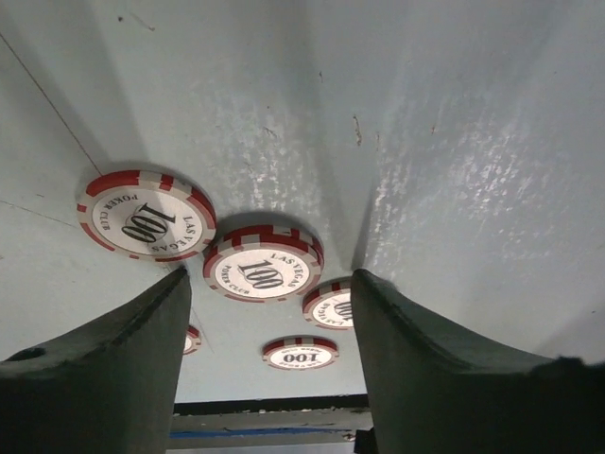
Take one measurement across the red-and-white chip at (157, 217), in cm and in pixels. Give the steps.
Real size ≈ 3.9 cm
Opposite edges: (77, 206), (216, 225)
Size in pixels = √((216 - 77)² + (225 - 206)²) = 140 px
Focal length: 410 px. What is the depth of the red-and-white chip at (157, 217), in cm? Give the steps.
Depth = focal length × real size / size in pixels = 410 × 3.9 / 140 = 11.4 cm
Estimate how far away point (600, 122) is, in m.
0.097
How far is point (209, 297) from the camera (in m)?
0.163
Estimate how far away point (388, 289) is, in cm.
11.4
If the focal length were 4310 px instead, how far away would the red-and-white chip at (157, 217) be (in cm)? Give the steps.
Depth = focal length × real size / size in pixels = 4310 × 3.9 / 140 = 120.1 cm
